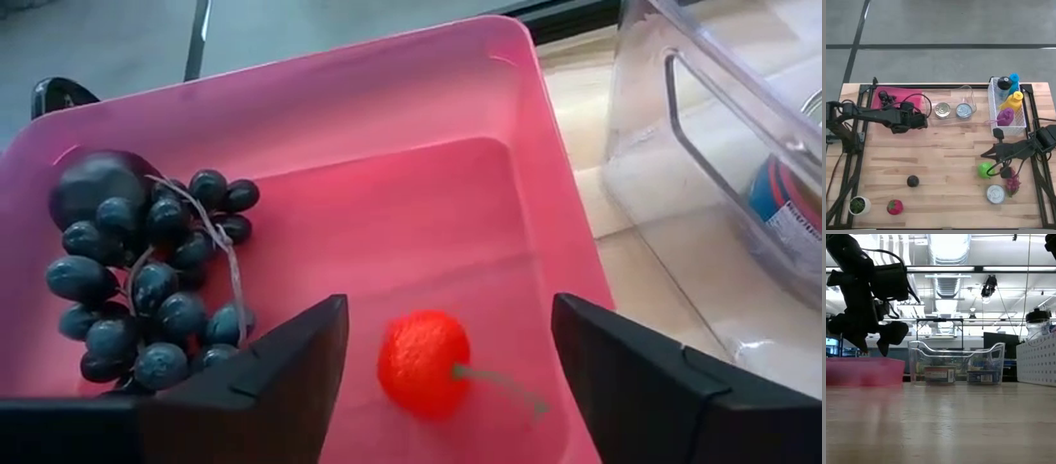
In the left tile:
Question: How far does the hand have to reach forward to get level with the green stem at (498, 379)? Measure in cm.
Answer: 4.7cm

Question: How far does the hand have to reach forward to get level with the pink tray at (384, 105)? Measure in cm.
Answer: 13.4cm

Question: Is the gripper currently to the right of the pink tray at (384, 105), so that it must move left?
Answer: yes

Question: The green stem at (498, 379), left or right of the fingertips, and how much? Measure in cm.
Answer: right 2.5cm

